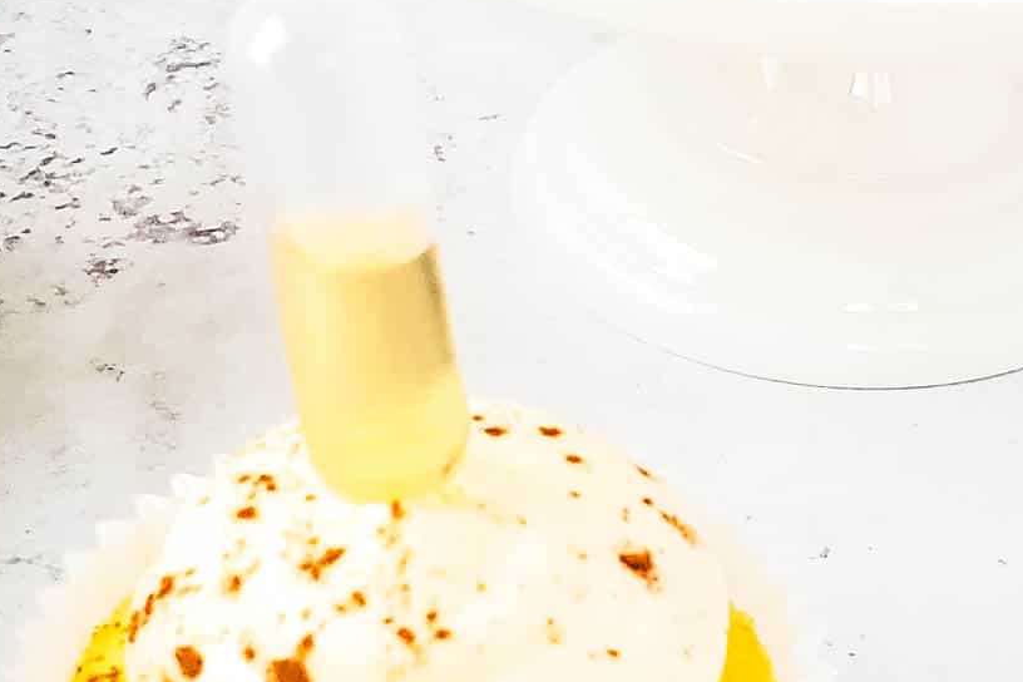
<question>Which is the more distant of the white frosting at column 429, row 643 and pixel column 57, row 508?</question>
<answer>pixel column 57, row 508</answer>
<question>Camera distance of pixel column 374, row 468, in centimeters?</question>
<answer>28.1 centimeters</answer>
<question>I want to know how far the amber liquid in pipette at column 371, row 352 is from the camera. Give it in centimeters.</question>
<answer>26.9 centimeters</answer>
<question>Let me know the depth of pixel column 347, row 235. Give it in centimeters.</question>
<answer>26.3 centimeters</answer>
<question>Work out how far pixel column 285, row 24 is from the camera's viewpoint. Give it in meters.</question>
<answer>0.255 meters</answer>
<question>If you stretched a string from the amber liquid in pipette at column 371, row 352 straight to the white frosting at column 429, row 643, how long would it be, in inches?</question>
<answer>1.1 inches</answer>
